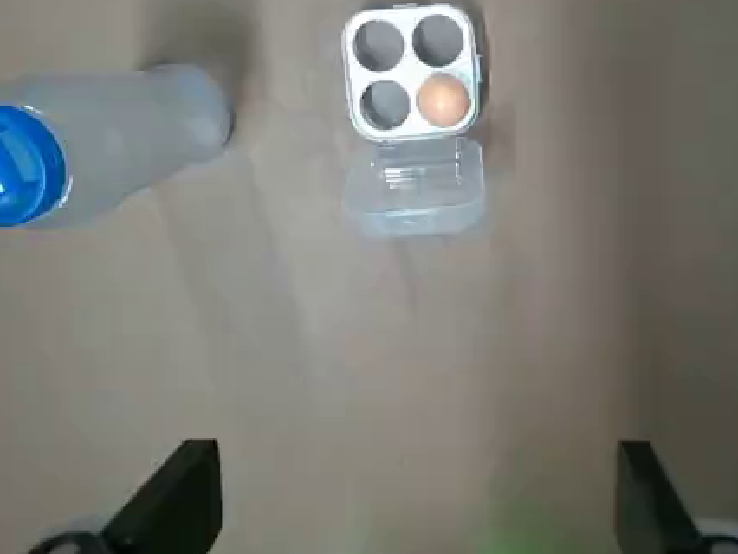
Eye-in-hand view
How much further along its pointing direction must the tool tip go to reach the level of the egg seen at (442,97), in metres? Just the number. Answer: 0.384
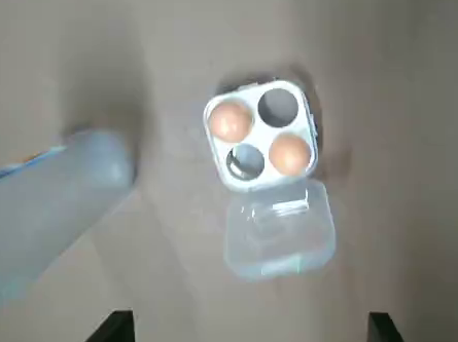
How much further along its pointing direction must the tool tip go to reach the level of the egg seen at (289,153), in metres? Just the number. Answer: 0.247
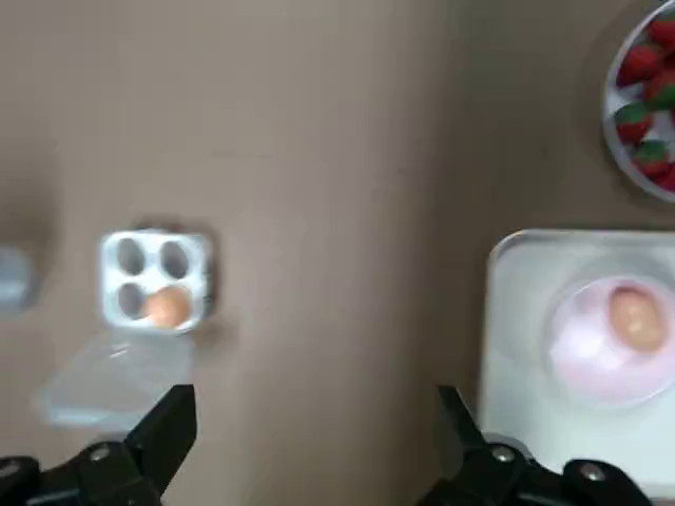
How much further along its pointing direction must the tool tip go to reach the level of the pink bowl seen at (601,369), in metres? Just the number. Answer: 0.238
